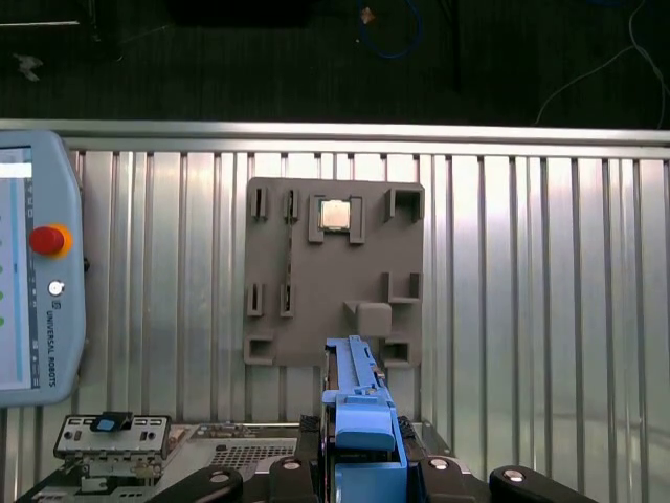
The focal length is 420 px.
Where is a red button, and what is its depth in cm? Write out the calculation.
Pixel: (47, 240)
Edges: (47, 226), (47, 255)
Size in pixels = 255 - 226 = 29 px
Physical size ~ 2.9 cm
Depth = focal length * physical size / size in pixels = 420 * 2.9 / 29 = 42.0 cm
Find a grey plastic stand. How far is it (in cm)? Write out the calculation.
Pixel: (333, 267)
Edges: (245, 271), (421, 274)
Size in pixels = sqrt((421 - 245)**2 + (274 - 271)**2) = 176 px
Physical size ~ 20.1 cm
Depth = focal length * physical size / size in pixels = 420 * 20.1 / 176 = 48.0 cm
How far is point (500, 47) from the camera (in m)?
1.358
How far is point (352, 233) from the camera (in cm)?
47.6
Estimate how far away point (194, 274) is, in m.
0.482
